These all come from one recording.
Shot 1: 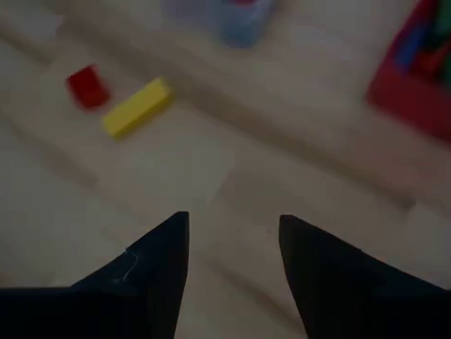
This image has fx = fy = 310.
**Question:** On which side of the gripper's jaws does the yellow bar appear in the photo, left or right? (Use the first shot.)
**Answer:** left

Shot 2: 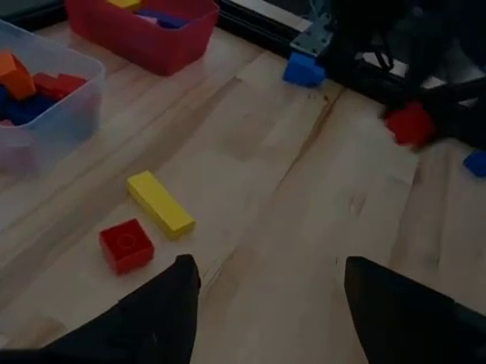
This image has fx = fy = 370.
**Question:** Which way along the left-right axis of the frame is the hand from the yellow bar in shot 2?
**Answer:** right

